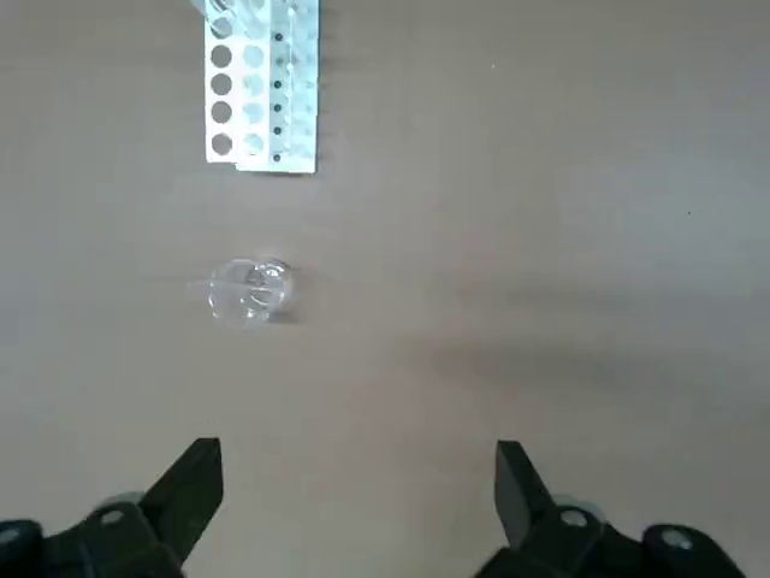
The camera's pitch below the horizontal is 82 degrees.
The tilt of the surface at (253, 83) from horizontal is 14 degrees.
